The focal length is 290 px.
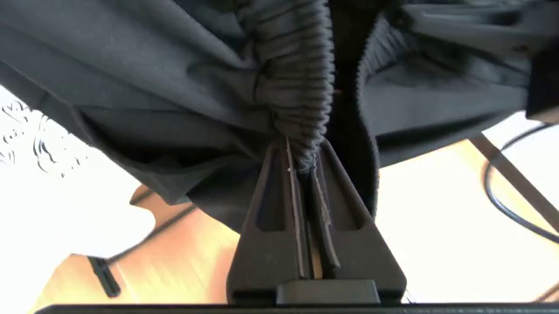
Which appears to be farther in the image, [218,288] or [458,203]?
[458,203]

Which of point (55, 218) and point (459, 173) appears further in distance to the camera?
point (459, 173)

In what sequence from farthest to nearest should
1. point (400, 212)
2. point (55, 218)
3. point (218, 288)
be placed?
point (400, 212) → point (218, 288) → point (55, 218)

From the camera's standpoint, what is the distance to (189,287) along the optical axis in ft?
3.629

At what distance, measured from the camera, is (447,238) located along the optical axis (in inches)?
49.60

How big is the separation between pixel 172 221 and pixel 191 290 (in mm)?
284

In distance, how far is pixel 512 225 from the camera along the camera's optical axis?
1.300 meters

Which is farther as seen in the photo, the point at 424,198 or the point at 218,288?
the point at 424,198

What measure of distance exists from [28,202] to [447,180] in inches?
60.32

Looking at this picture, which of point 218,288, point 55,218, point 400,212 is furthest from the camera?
point 400,212

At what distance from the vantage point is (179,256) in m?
1.146

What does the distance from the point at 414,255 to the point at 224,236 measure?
819 millimetres

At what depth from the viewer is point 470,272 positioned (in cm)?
120.9

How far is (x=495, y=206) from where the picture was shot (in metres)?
1.330

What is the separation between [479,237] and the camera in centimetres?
127.1

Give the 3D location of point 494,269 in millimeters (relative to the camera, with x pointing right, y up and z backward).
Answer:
(954, -505, -1223)

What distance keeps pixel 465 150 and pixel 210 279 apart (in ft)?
4.487

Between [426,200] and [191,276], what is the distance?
109.2cm

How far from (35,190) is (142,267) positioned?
2.486 ft

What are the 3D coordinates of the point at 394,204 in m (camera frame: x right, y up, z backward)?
(0.541, -0.227, -1.298)

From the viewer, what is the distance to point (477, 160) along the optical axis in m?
1.422

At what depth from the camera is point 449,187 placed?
1353 mm

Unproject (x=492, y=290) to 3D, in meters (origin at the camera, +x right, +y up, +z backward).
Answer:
(0.915, -0.575, -1.186)
